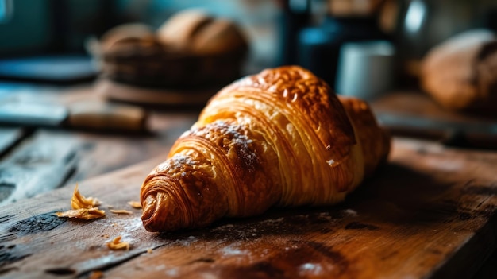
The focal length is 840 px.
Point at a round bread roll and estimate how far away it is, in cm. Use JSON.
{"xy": [201, 33], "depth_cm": 111.5}
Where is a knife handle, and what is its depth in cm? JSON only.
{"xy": [106, 117], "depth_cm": 94.9}
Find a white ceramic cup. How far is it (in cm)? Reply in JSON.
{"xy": [365, 69], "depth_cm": 112.2}
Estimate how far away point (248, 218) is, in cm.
70.2
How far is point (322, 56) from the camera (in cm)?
112.2
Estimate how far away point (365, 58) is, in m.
1.115
